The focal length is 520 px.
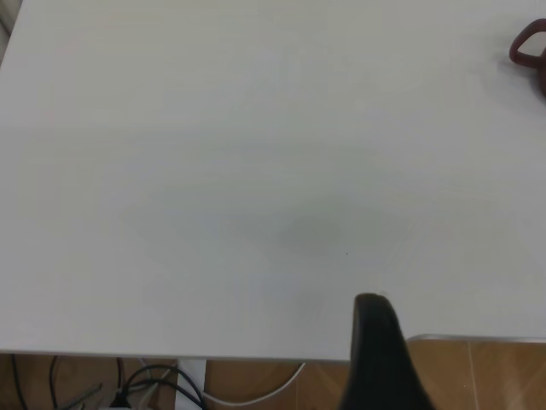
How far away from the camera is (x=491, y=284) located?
488 millimetres

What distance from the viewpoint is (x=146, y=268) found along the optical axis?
19.76 inches

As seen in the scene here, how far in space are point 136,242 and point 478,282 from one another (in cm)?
32.8

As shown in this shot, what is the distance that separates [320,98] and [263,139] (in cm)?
8.2

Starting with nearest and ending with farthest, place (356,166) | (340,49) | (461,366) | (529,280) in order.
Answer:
(529,280)
(356,166)
(340,49)
(461,366)

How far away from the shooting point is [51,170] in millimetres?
549

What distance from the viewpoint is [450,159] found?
54.4 centimetres

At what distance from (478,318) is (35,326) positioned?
1.319ft

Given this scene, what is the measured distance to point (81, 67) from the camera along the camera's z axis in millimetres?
605

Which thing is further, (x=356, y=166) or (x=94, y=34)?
(x=94, y=34)

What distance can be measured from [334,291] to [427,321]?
0.087m

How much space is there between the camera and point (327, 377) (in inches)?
53.29

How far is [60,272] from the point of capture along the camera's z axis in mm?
503

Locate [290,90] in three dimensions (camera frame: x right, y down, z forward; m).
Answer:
(0.013, -0.135, 0.585)

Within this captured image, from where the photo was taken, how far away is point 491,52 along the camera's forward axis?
0.600 metres

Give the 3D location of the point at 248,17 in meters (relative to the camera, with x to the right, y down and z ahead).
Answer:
(-0.036, -0.232, 0.631)

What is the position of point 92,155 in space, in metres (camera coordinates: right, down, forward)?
(-0.197, -0.058, 0.555)

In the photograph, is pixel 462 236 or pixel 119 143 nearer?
pixel 462 236

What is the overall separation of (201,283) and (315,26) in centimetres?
33.6

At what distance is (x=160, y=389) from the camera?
4.483 ft

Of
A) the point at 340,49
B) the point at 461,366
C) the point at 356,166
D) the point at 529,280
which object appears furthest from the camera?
the point at 461,366

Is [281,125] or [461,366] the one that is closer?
[281,125]

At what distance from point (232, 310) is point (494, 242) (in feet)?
0.847
